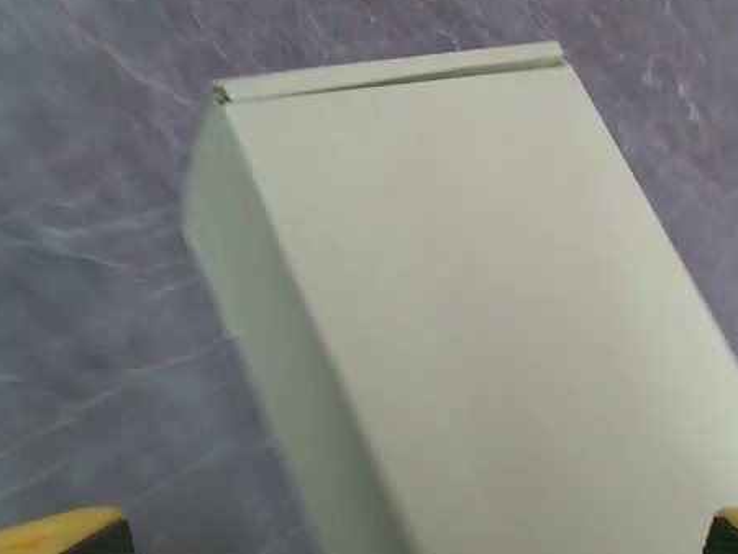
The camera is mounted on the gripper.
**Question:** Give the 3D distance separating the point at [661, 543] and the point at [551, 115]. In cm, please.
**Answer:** Somewhere around 10.3 cm.

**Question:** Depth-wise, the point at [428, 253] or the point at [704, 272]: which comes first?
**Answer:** Looks like the point at [428, 253].

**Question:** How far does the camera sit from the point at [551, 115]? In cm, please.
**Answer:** Roughly 16.1 cm from the viewpoint.

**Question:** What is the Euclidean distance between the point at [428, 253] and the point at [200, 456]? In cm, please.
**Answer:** Looks like 6.5 cm.

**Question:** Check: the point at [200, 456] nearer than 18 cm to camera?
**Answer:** yes

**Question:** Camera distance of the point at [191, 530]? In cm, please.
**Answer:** The point at [191, 530] sits about 13.2 cm away.

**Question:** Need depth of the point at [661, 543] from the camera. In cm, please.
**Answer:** Depth: 12.4 cm.

